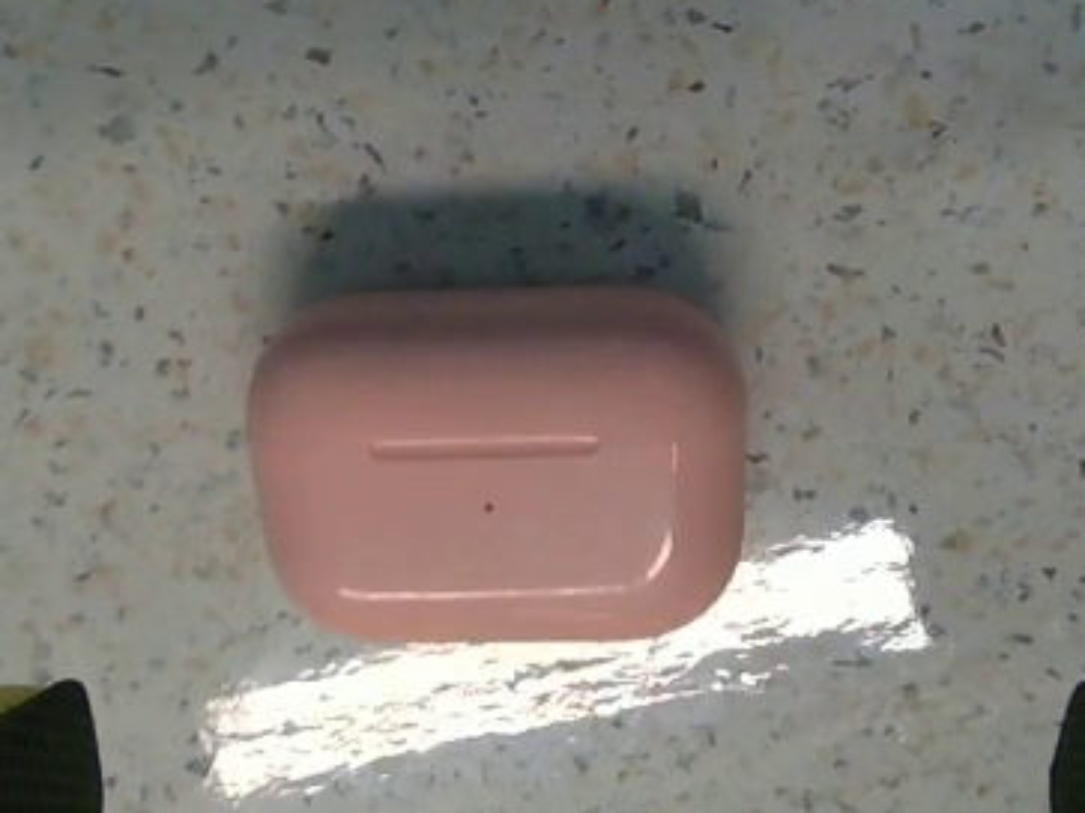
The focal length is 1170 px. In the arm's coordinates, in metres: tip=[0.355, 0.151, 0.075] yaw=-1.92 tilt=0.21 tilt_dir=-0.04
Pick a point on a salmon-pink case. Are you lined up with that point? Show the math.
Salmon-pink case: at (500, 464)
Where the gripper would land: (593, 515)
Offset right in the image ≈ -0.011 m
Offset up in the image ≈ 0.006 m
Image right, in the arm's axes = (cos(yaw), sin(yaw)) = (cos(-1.92), sin(-1.92)) = (-0.342, -0.940)
Image up, in the arm's axes = (-sin(yaw), cos(yaw)) = (0.940, -0.342)
Move = offset right × image right + offset up × image up = -0.011 × (-0.342, -0.940) + 0.006 × (0.940, -0.342) = (0.009, 0.008) m
Goal = tip + move = (0.355, 0.151) + (0.009, 0.008) = (0.364, 0.159) m
Length of the move = √(0.009² + 0.008²) = 0.012 m
Lined up (within 0.02 m)? 0.012 < 0.02, so yes
